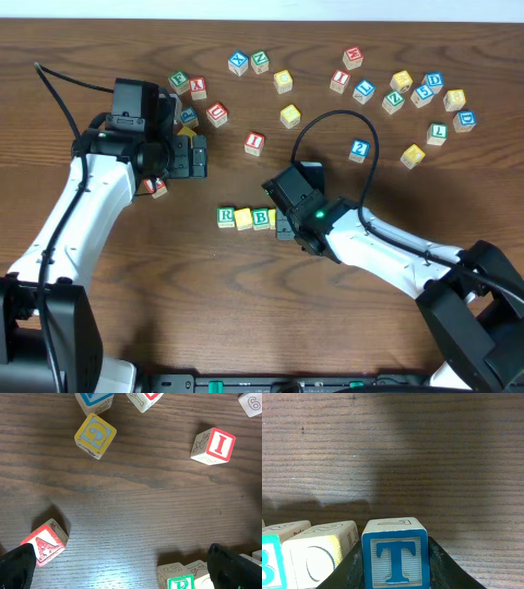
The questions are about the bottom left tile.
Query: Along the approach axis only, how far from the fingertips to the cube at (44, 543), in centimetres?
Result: 5.3 cm
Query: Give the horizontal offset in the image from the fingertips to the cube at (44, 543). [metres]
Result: left by 0.068 m
